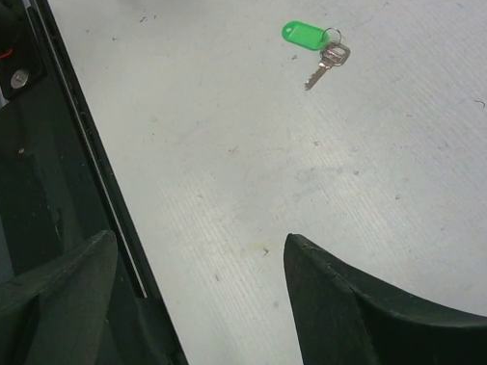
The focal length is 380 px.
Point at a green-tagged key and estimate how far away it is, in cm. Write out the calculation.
Pixel: (304, 35)
Edge pixels: (282, 28), (327, 42)
Span in the image = sqrt((327 - 282)^2 + (42 - 28)^2) = 47 px
Physical span ≈ 4.8 cm
Depth = focal length * physical span / span in the image = 380 * 4.8 / 47 = 38.8 cm
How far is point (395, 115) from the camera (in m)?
0.320
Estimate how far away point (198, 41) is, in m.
0.418
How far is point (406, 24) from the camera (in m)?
0.337
